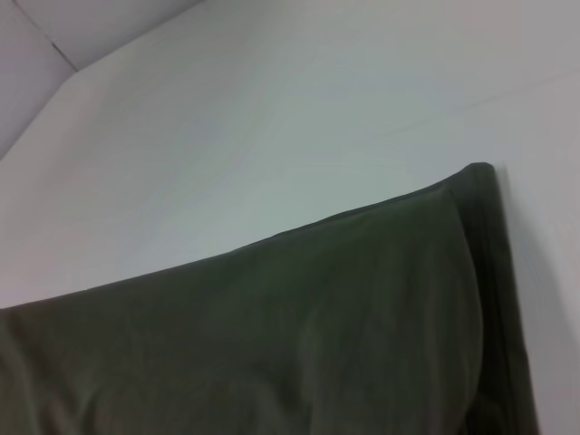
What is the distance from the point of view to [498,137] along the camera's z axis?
0.348 meters

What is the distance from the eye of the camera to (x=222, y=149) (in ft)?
1.813

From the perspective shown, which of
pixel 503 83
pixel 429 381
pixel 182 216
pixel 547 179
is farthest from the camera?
pixel 182 216

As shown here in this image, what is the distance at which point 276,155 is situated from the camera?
485mm

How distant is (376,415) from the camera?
25.8 cm

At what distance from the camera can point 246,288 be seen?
374 millimetres

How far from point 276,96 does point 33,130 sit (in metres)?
0.687

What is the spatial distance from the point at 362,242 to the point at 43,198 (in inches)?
22.42

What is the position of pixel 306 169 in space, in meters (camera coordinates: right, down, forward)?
(0.009, -0.040, 0.441)

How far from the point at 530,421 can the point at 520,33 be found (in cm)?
29.8

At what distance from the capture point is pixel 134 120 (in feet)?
2.515

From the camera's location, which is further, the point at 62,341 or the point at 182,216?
the point at 182,216

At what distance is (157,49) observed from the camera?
964 mm

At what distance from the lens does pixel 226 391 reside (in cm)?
31.9

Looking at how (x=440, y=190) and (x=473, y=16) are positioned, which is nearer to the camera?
(x=440, y=190)

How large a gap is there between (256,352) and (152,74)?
0.662m

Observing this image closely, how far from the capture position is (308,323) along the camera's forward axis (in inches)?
12.47

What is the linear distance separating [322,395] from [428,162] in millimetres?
172

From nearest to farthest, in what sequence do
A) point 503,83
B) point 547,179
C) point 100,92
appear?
point 547,179 → point 503,83 → point 100,92

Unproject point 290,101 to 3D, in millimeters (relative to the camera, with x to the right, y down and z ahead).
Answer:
(-5, -118, 546)

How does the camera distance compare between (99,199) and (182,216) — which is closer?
(182,216)

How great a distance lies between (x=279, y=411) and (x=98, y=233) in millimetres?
359

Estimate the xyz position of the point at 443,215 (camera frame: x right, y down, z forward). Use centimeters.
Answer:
(8.6, -0.3, 32.1)
